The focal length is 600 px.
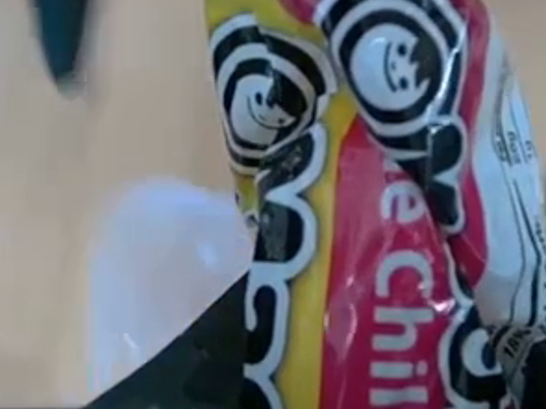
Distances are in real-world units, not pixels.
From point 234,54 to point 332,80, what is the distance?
1.5 cm

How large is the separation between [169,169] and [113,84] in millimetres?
55

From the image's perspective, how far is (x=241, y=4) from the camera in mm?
78

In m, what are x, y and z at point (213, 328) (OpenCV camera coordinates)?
(-0.007, 0.016, 0.078)

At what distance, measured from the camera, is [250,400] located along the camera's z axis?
6.6cm

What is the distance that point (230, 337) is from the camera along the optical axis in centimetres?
7.5

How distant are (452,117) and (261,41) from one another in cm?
2.6

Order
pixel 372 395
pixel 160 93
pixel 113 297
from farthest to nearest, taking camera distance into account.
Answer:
pixel 160 93, pixel 113 297, pixel 372 395

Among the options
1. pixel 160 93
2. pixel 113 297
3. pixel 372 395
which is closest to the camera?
pixel 372 395

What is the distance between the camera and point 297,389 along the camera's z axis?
63mm

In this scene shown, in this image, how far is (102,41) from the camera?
0.303m

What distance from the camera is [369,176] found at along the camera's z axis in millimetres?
68

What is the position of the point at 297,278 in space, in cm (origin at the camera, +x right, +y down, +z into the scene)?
(0.3, 0.8, 6.6)

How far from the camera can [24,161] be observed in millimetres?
282

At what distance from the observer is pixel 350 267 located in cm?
6.4

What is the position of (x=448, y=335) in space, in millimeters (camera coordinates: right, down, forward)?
(18, 14, 63)

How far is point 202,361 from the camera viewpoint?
0.227 ft

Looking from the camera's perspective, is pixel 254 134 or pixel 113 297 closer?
pixel 254 134

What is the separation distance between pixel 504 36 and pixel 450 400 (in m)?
0.276

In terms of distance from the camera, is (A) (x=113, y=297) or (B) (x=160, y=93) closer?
(A) (x=113, y=297)

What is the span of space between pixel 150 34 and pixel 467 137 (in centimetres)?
26.1

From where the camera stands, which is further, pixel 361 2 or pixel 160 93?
pixel 160 93
